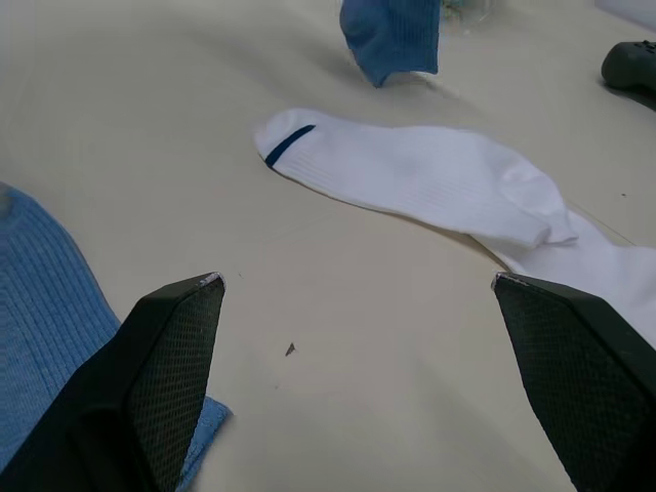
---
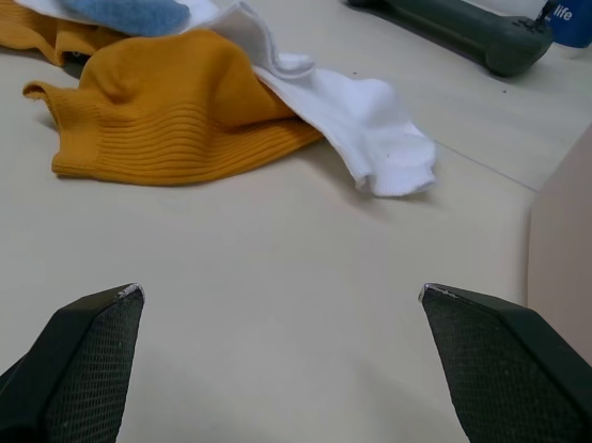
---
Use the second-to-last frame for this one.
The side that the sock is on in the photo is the right.
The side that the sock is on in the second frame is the left.
